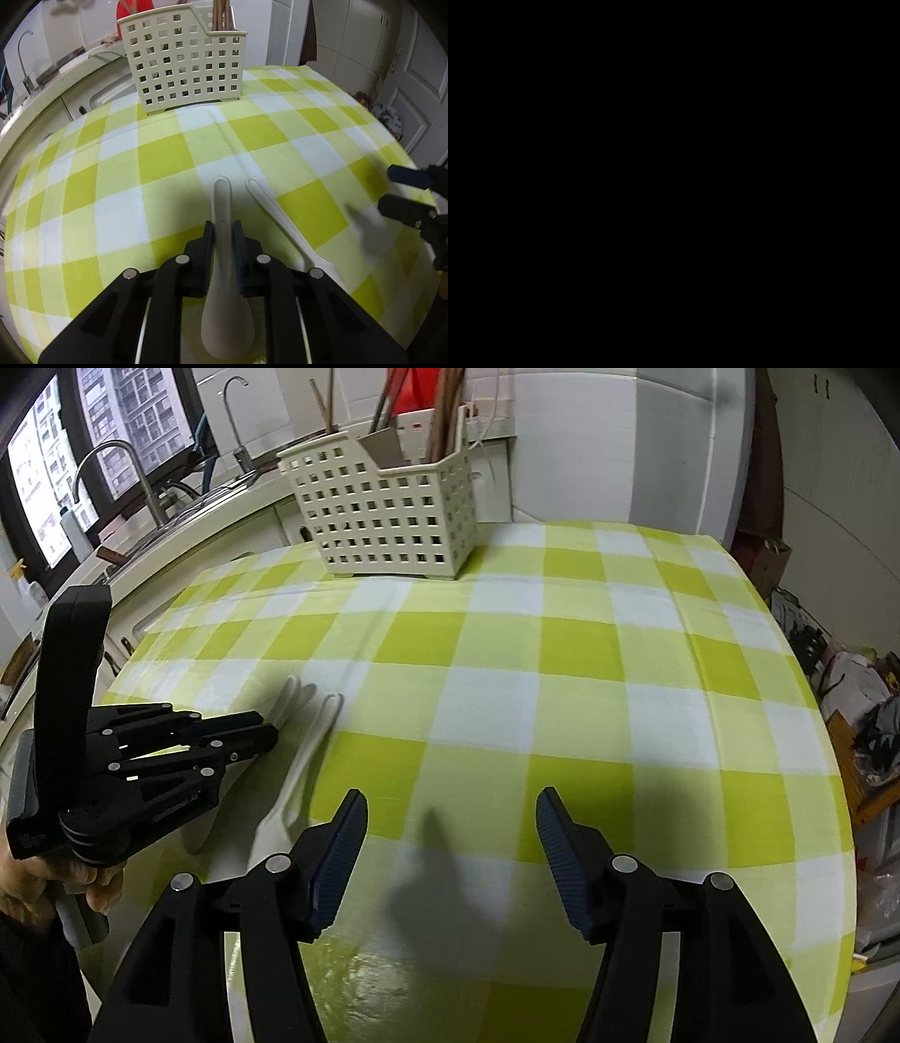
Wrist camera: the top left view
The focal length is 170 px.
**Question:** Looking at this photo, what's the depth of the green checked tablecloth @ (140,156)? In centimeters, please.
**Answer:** About 17.4 centimeters

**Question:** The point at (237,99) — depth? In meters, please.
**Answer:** About 0.235 meters

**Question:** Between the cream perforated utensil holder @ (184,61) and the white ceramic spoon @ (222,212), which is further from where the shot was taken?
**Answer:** The cream perforated utensil holder

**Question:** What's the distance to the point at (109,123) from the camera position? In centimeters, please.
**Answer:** About 21.4 centimeters

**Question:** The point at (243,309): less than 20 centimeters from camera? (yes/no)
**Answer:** Yes

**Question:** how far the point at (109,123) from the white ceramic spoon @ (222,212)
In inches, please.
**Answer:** About 8.8 inches

